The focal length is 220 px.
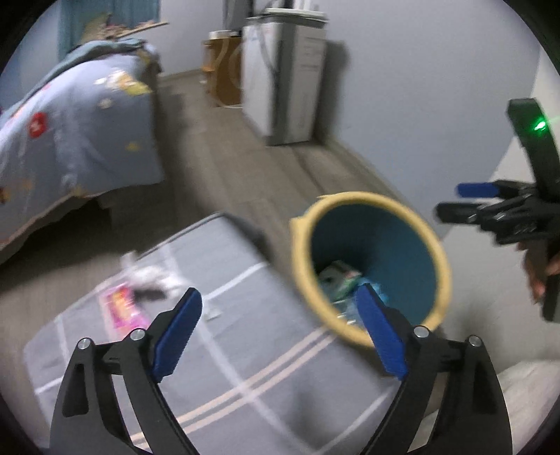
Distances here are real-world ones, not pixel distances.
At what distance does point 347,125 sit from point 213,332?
0.88 meters

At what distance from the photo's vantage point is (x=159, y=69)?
1309mm

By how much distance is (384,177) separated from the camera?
2.366 ft

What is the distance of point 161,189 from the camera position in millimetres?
644

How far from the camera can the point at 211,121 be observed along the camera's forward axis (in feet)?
3.57

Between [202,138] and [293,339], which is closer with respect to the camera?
[293,339]

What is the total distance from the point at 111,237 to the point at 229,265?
55.8 cm

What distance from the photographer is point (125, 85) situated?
31.7 cm

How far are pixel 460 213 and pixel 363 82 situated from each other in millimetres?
747

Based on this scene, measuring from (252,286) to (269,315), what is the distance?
0.04m

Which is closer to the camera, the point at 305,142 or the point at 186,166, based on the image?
the point at 186,166

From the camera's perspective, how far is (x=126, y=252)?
20.91 inches

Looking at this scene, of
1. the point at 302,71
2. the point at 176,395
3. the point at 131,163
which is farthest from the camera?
the point at 302,71

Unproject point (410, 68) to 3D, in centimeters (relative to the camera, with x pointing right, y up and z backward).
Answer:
(39.8, 50.0, -42.3)

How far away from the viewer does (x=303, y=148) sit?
941 mm

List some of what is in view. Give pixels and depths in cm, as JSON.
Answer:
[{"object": "ottoman", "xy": [245, 350], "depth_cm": 22.1}, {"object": "wrapper", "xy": [123, 308], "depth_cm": 21.4}, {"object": "bin", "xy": [371, 200], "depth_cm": 35.3}]

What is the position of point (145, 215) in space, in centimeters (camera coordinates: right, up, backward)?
(-44.9, 5.4, -61.3)

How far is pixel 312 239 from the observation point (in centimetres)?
34.7
